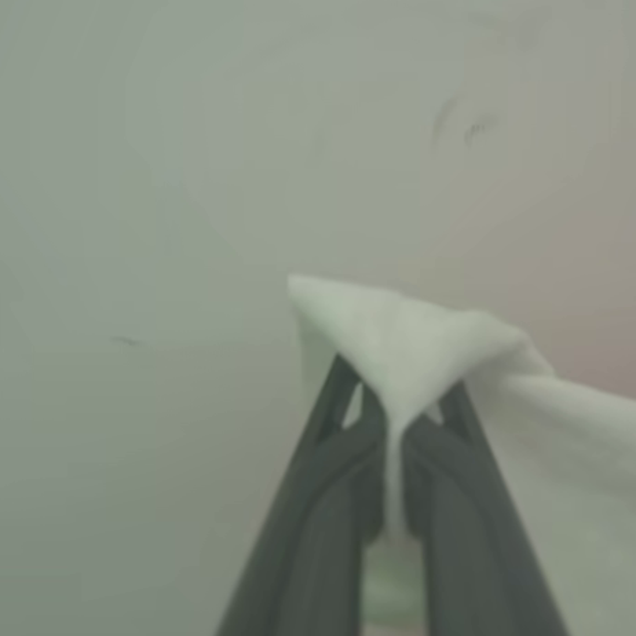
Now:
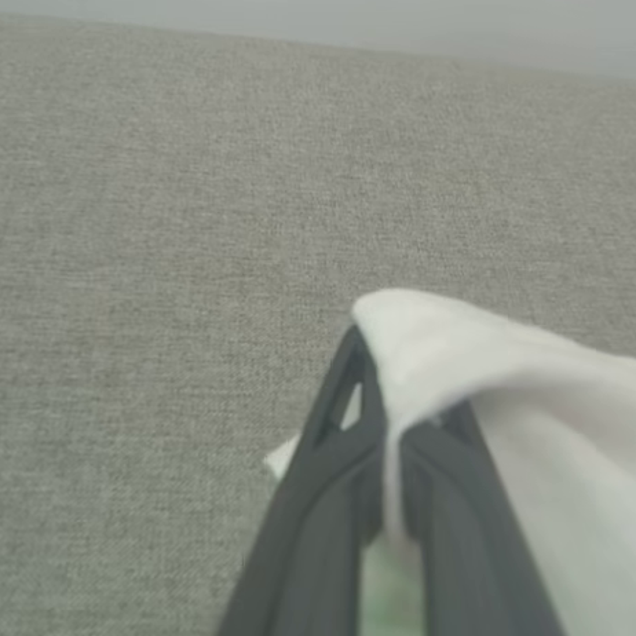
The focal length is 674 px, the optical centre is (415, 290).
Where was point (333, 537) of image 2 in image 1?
on the gripper
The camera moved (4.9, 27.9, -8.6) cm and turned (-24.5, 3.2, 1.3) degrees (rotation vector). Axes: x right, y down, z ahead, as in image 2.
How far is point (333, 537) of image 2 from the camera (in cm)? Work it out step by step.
Same point in image 1: it moves with the camera, so can't triangulate
Depth ~ 6.8 cm
